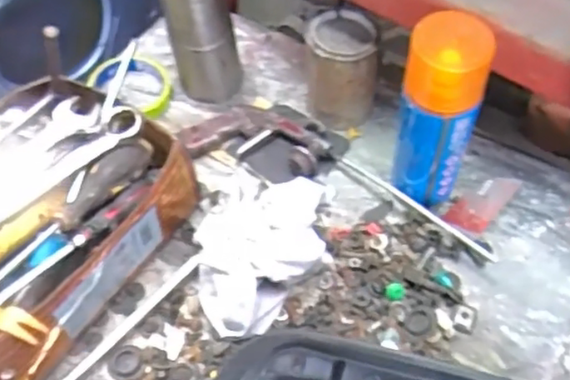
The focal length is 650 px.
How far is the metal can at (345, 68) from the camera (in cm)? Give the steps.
Edges: (340, 8), (346, 130)
Real size ~ 12.9 cm
Size in pixels = sqrt((346 - 340)**2 + (130 - 8)**2) = 122 px
Distance from the camera = focal length * real size / size in pixels = 650 * 12.9 / 122 = 68.7 cm
